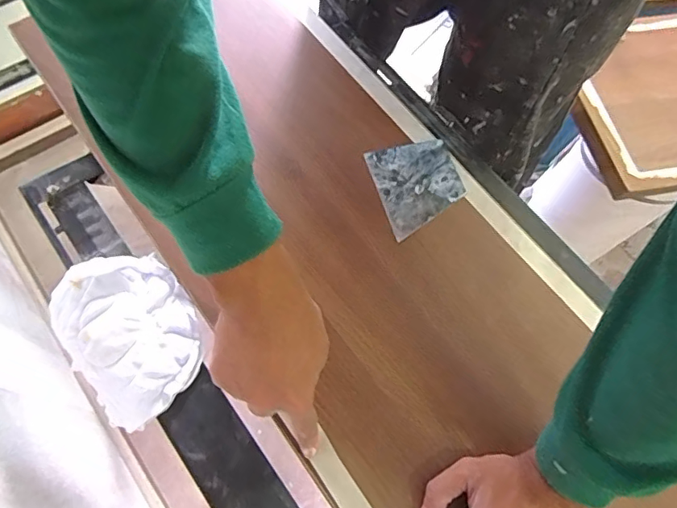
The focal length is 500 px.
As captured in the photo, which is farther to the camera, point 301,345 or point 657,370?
point 301,345

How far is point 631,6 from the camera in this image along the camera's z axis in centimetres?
52.2

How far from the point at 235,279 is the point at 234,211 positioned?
4.5 centimetres

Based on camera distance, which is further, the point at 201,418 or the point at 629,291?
the point at 201,418

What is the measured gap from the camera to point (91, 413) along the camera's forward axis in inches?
34.13

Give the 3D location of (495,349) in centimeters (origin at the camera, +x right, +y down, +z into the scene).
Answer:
(15.5, 9.5, 51.1)

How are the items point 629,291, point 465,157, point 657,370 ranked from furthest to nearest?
point 465,157
point 629,291
point 657,370

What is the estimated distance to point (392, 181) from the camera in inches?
22.66

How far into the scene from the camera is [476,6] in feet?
1.889

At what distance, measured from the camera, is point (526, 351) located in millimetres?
510

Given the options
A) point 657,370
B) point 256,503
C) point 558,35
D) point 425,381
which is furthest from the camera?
point 558,35

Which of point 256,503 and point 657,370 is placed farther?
point 256,503

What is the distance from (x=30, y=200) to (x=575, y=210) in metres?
0.929

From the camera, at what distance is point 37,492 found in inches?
20.54

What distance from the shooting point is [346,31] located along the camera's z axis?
0.698 meters

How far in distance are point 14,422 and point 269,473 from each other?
1.090 ft

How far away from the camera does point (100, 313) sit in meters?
0.478

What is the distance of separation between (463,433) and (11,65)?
47.91 inches

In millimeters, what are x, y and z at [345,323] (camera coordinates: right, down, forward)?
(6, 69, 500)

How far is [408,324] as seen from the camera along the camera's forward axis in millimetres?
516

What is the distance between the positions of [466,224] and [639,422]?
0.956ft

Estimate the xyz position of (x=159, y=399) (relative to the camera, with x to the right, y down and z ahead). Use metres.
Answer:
(-0.165, 0.134, 0.457)

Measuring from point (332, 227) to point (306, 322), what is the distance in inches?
8.13
